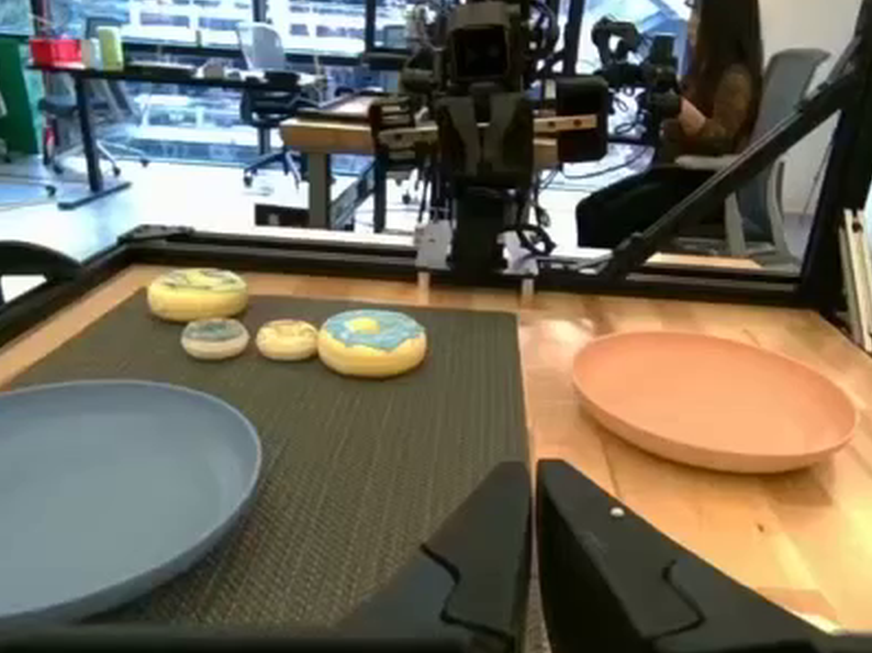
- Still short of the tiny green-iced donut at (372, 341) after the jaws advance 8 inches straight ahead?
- yep
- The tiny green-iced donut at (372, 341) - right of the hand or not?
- nope
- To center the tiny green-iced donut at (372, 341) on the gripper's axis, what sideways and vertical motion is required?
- left 3.3 inches, down 3.8 inches
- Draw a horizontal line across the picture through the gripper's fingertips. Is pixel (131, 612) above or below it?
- below
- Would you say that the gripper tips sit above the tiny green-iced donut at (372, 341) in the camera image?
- nope
